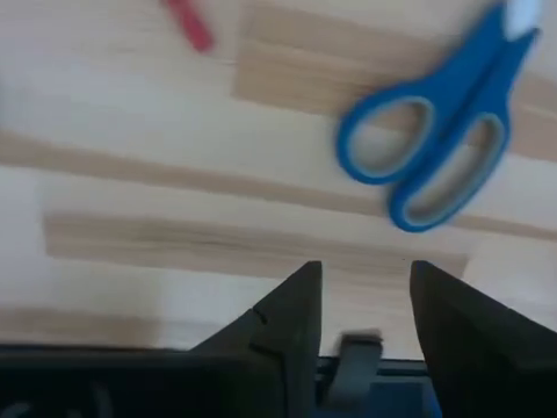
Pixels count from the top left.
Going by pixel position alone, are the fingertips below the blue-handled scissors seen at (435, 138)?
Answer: yes
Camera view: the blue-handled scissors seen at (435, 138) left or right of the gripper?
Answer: right
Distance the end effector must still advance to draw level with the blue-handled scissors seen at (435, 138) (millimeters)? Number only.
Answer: 72
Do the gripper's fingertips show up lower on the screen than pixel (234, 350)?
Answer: no
